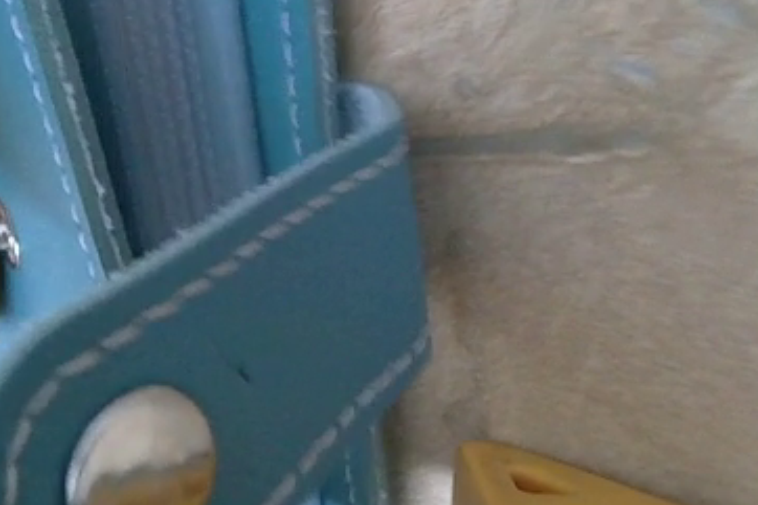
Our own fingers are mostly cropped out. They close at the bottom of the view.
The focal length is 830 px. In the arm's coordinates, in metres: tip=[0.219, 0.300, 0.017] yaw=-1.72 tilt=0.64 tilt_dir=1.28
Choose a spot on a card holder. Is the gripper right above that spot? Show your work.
Card holder: at (296, 283)
Where the gripper would land: (350, 481)
Offset right in the image ~ 0.007 m, after correcting for the viewing angle (in raw pixels, the point is left of the landing spot)
Offset up in the image ~ 0.035 m
Image right, in the arm's axes = (cos(yaw), sin(yaw)) = (cos(-1.72), sin(-1.72)) = (-0.149, -0.989)
Image up, in the arm's axes = (-sin(yaw), cos(yaw)) = (0.989, -0.149)
Move = offset right * image right + offset up * image up = 0.007 * (-0.149, -0.989) + 0.035 * (0.989, -0.149) = (0.034, -0.012) m
Goal = tip + move = (0.219, 0.300) + (0.034, -0.012) = (0.253, 0.288) m
Length of the move = sqrt(0.034**2 + (-0.012)**2) = 0.036 m
Lined up (within 0.02 m)? 0.036 >= 0.02, so no
